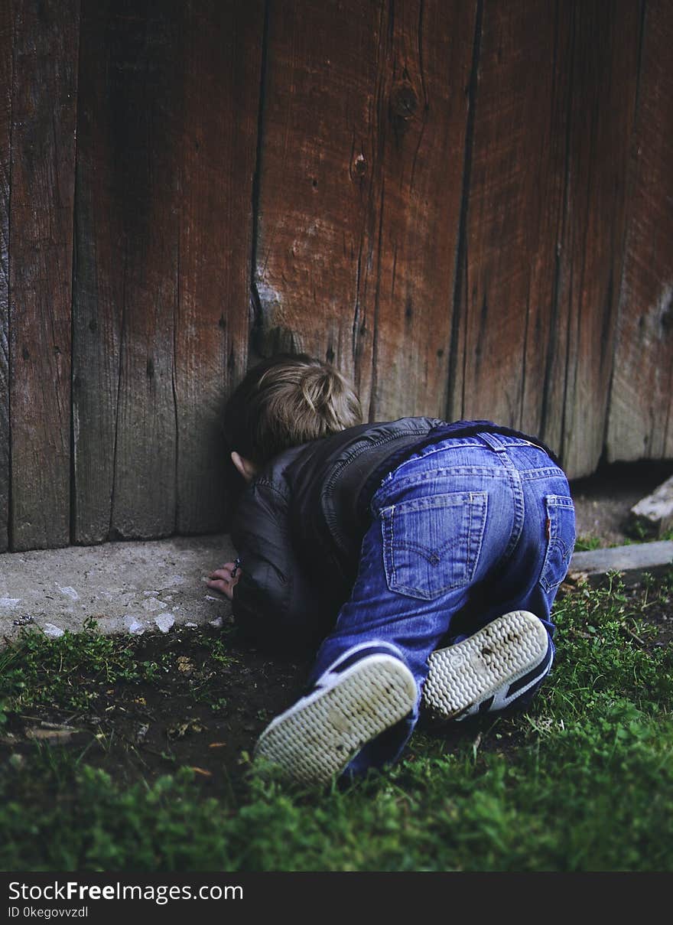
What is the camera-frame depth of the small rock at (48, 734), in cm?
197.5
